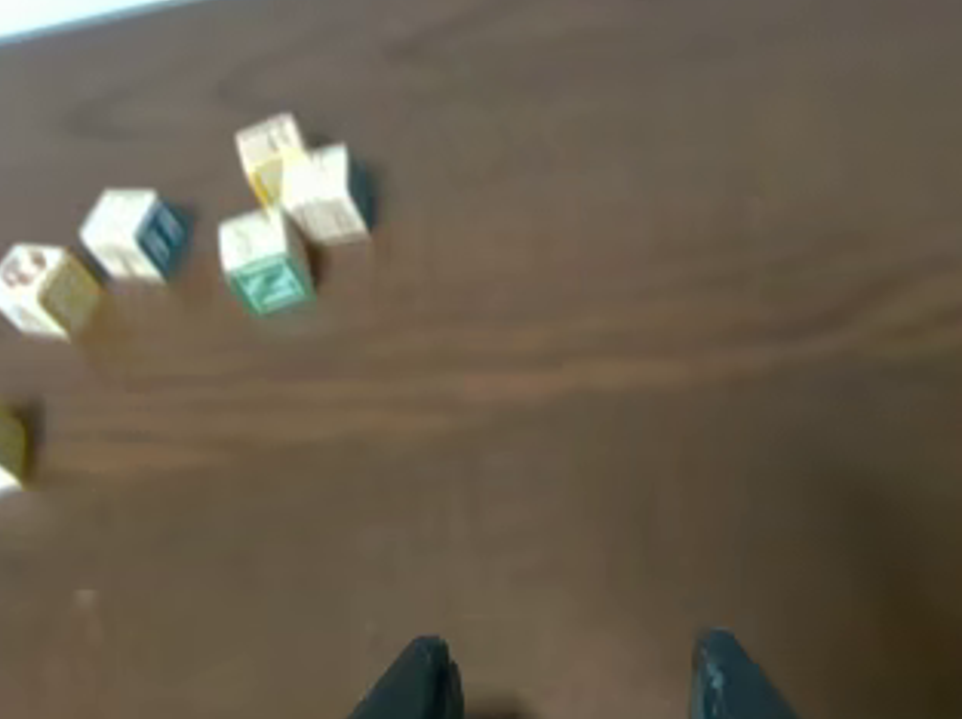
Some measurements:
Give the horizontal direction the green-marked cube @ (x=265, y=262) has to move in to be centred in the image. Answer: right
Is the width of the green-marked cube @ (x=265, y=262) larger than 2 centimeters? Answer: yes
